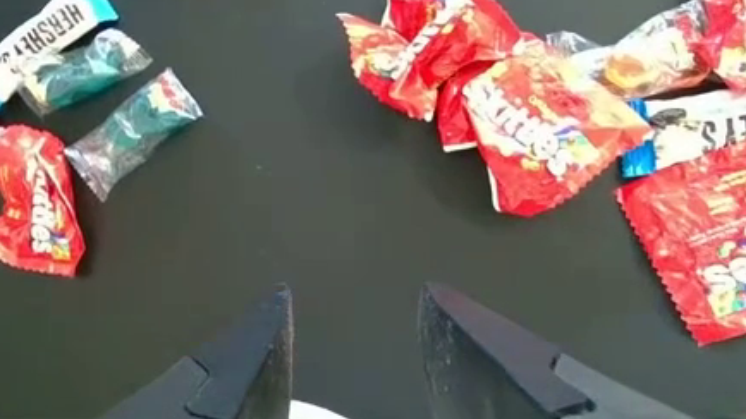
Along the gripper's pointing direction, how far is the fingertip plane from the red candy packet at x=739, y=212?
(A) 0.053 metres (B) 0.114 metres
B

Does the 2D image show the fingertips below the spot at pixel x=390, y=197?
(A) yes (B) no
A

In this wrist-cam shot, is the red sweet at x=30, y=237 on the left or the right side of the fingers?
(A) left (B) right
A

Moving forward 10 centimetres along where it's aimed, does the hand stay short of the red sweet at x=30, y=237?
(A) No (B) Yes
B

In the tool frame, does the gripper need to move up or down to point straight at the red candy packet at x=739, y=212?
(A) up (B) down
B

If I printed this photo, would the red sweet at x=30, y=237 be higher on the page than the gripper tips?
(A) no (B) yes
B

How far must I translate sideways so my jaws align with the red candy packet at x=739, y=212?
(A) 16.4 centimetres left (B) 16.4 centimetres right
B

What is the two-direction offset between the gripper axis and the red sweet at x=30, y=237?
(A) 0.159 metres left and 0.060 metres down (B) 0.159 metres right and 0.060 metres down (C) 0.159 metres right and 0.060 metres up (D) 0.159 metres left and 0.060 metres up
A

